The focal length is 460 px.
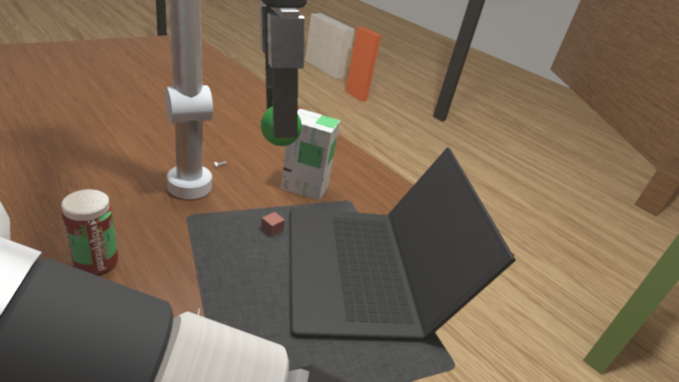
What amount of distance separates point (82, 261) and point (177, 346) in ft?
1.95

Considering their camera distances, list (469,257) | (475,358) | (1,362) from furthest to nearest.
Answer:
(475,358) > (469,257) > (1,362)

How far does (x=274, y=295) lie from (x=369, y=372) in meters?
0.20

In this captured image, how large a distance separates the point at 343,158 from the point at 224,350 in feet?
3.17

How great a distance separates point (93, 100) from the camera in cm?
118.8

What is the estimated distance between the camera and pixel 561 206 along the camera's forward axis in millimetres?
2624

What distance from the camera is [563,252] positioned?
2258 mm

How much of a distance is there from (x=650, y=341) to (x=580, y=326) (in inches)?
11.45

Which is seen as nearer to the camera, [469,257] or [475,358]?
[469,257]

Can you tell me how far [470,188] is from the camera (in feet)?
2.54

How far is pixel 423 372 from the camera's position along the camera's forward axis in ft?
2.22

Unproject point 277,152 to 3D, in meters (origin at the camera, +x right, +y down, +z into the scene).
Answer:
(-0.153, -0.095, 1.129)

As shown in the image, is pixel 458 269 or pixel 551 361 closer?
pixel 458 269

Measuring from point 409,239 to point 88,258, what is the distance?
21.34 inches

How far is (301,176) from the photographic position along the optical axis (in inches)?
38.22

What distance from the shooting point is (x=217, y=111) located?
49.39 inches

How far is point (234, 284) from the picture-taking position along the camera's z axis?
2.474 feet

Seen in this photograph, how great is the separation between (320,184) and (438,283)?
1.123ft

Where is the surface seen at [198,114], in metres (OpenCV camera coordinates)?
(-0.257, -0.140, 0.829)

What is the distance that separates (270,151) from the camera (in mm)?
1129

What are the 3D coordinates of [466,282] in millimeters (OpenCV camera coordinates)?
(191, 138, 688)

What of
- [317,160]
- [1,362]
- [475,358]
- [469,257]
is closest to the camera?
[1,362]

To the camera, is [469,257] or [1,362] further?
[469,257]
